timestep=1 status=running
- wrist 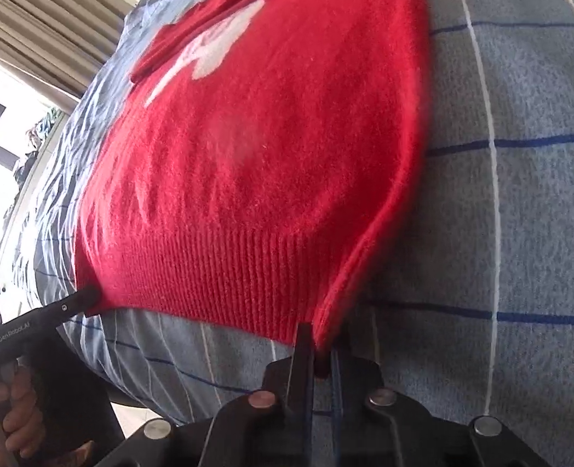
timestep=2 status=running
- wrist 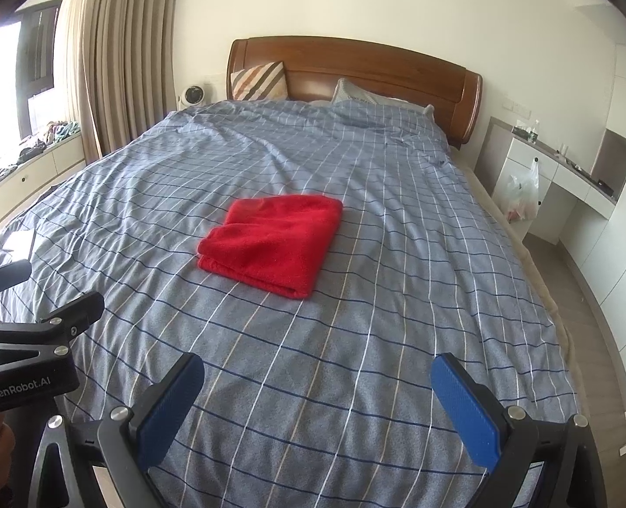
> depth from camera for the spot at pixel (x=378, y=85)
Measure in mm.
1509 mm, roughly.
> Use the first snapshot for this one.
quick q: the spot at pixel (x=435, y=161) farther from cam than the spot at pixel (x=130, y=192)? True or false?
false
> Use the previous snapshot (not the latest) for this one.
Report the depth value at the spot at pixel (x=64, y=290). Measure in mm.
About 332 mm.
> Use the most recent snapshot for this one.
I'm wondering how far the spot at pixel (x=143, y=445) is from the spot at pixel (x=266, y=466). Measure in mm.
I get 219 mm.
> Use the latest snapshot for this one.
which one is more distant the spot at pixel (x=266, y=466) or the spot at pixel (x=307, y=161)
The spot at pixel (x=307, y=161), I'd say.
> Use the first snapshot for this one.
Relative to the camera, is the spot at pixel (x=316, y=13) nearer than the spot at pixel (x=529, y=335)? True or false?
false
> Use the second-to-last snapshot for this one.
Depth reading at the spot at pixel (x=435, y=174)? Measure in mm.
Maybe 98 mm.
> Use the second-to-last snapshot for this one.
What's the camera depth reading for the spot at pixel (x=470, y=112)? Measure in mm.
It's about 89 mm away.
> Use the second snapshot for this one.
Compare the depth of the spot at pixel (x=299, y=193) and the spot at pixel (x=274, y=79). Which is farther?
The spot at pixel (x=274, y=79), I'd say.
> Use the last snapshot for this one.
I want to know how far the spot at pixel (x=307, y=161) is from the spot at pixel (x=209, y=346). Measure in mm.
652 mm or so.
